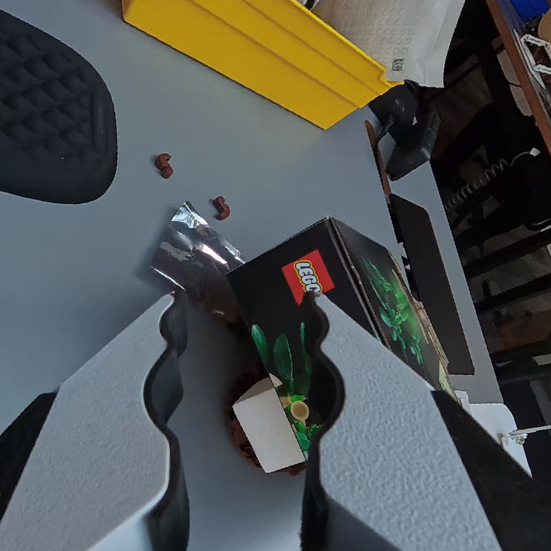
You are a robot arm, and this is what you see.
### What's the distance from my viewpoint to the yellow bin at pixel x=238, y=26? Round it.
Around 44 cm.

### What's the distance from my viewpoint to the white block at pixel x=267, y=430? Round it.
Around 27 cm.

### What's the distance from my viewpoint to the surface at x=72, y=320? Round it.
Around 27 cm.

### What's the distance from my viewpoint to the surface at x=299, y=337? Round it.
Around 22 cm.

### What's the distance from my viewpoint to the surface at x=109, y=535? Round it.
Around 6 cm.

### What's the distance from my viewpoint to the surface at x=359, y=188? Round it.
Around 60 cm.

